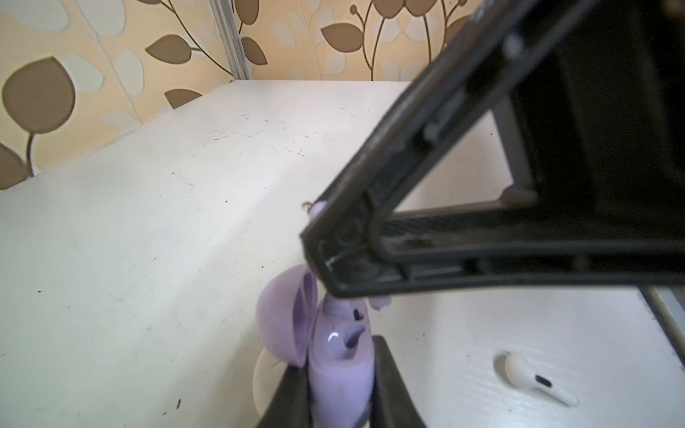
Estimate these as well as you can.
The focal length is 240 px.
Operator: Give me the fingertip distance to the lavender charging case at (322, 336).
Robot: 17 mm
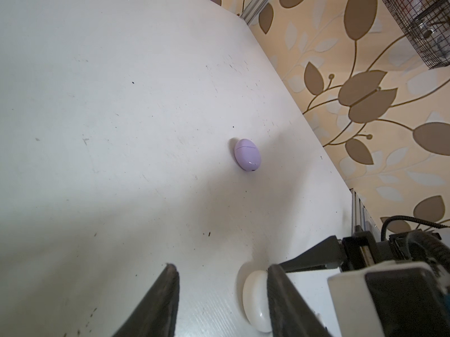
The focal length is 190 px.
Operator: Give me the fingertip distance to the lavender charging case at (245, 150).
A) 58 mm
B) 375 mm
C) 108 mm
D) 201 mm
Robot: D)
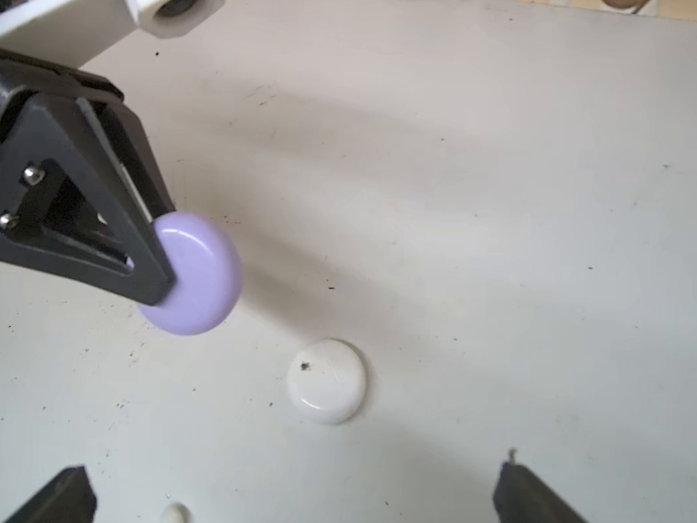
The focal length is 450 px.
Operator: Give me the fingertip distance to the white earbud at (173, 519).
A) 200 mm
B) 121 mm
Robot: A)
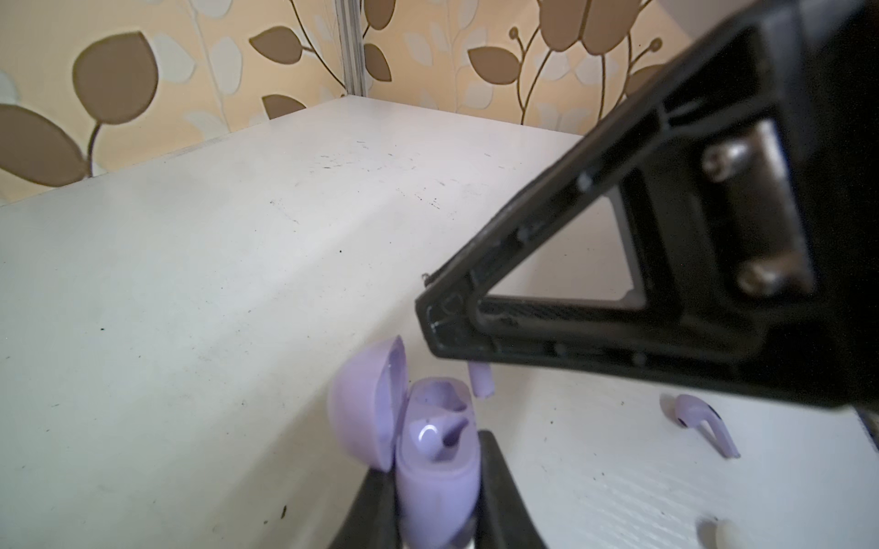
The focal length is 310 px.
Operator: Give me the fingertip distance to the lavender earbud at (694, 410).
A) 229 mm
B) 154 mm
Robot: B)
